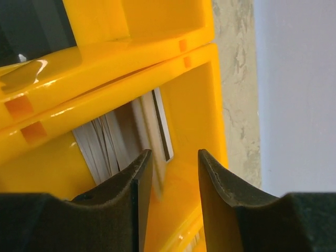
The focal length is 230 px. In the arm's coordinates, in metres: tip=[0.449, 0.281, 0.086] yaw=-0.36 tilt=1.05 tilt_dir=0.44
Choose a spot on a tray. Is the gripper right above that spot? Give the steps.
Tray: pixel (192, 105)
Going straight down, the gripper lands at: (121, 138)
Gap right in the picture ~ 0.038 m
Gap up in the picture ~ 0.027 m
Picture right, in the arm's axes = (cos(yaw), sin(yaw)) = (cos(-0.36), sin(-0.36)) = (0.936, -0.352)
Picture up, in the arm's axes = (-sin(yaw), cos(yaw)) = (0.352, 0.936)
Move = gap right * picture right + gap up * picture up = 0.038 * (0.936, -0.352) + 0.027 * (0.352, 0.936) = (0.045, 0.012) m
Goal = tip + move = (0.449, 0.281) + (0.045, 0.012) = (0.494, 0.293) m
Length of the move = sqrt(0.045**2 + 0.012**2) = 0.047 m
Lined up (within 0.02 m)? 0.047 >= 0.02, so no
